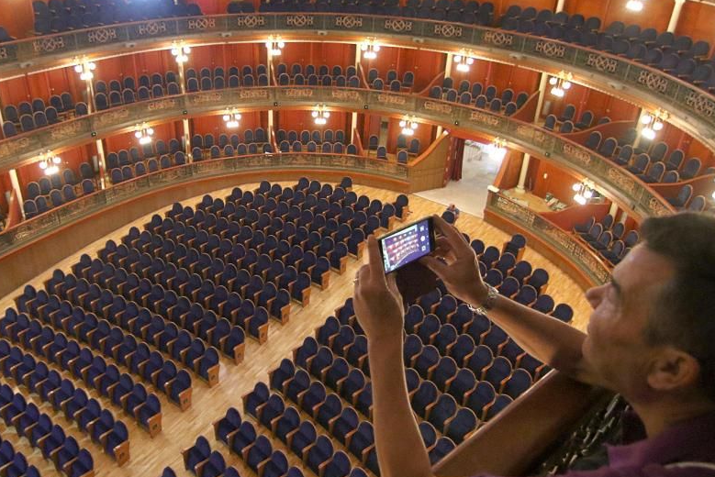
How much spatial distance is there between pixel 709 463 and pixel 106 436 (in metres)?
11.7

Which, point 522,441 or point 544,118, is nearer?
point 522,441

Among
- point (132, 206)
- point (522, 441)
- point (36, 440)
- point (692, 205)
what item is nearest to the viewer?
point (522, 441)

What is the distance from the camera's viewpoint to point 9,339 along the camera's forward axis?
1387cm

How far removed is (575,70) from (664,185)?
14.1 ft

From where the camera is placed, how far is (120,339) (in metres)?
13.2

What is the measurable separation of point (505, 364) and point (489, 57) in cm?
1087

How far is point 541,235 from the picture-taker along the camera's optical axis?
17213 mm

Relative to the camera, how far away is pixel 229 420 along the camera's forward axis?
11.4m

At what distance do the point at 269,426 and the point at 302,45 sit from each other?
50.7 ft

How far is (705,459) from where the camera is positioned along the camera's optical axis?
3.67ft

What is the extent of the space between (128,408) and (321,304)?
528 centimetres

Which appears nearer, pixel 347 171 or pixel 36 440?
pixel 36 440

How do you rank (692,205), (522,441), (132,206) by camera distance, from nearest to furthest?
(522,441) → (692,205) → (132,206)

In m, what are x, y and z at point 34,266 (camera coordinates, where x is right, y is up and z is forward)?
(-9.31, -0.82, 16.21)

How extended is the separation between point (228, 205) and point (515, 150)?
9281mm

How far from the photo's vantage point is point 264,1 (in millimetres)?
21325

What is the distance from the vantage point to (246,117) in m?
22.3

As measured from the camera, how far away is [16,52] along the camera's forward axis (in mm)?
15387

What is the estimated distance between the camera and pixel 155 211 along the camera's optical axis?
19165 mm

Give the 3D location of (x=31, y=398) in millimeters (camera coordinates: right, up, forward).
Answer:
(-7179, -3529, 12571)

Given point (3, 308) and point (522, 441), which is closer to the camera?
point (522, 441)

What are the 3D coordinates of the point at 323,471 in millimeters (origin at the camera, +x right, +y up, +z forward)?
(-630, -4006, 10526)
